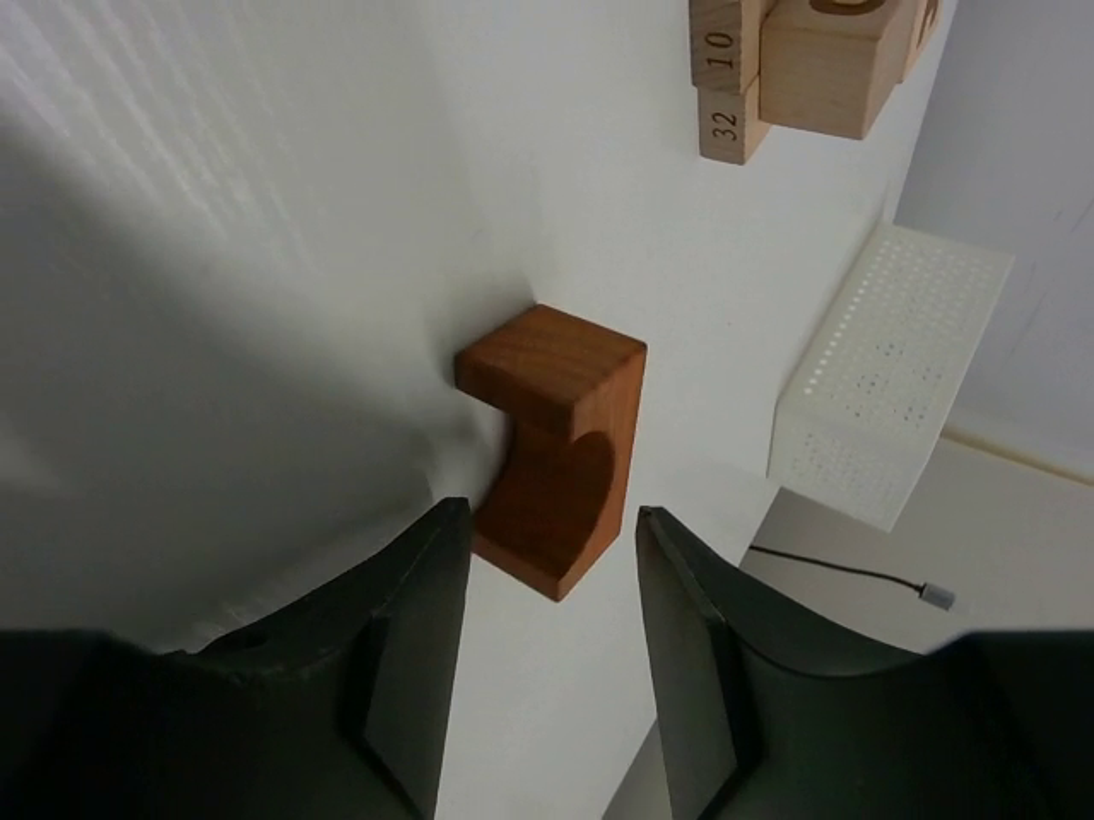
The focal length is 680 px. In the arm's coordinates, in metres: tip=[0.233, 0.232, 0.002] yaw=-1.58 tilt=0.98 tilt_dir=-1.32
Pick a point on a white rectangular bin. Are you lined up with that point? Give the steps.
White rectangular bin: at (889, 376)
Spot straight below the gripper: (467, 476)
Gap right in the picture ≈ 0.360 m
Gap up in the picture ≈ -0.146 m, ignoring height (the point only appears above the landing spot because of the viewpoint)
Picture right, in the arm's axes = (cos(yaw), sin(yaw)) = (cos(-1.58), sin(-1.58)) = (-0.009, -1.000)
Picture up, in the arm's axes = (-sin(yaw), cos(yaw)) = (1.000, -0.009)
Move = gap right × picture right + gap up × picture up = 0.360 × (-0.009, -1.000) + (-0.146) × (1.000, -0.009) = (-0.149, -0.359) m
New position = tip + move = (0.233, 0.232) + (-0.149, -0.359) = (0.084, -0.127) m
Distance to move = √((-0.149)² + (-0.359)²) = 0.389 m
Lined up (within 0.02 m)? 0.389 ≥ 0.02, so no
